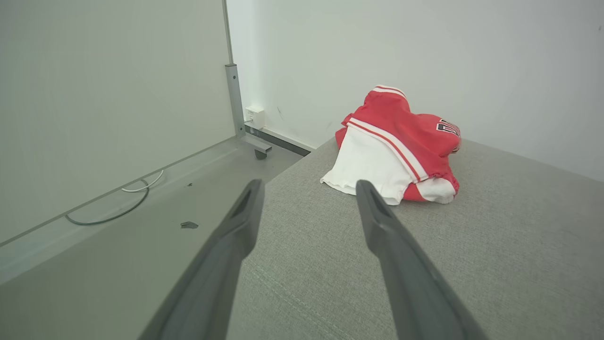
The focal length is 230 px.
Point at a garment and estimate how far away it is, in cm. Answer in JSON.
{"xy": [396, 151], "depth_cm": 31.6}
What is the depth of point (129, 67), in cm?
61.8
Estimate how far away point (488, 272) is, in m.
0.227
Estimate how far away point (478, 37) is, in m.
0.524
